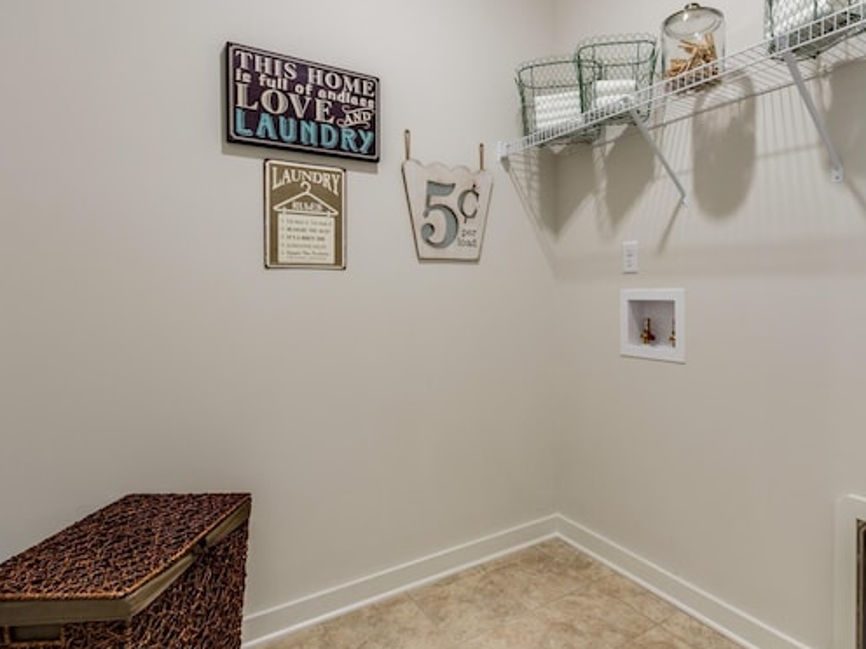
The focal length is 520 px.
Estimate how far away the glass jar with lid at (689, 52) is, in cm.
156.2
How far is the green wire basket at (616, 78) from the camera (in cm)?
185.9
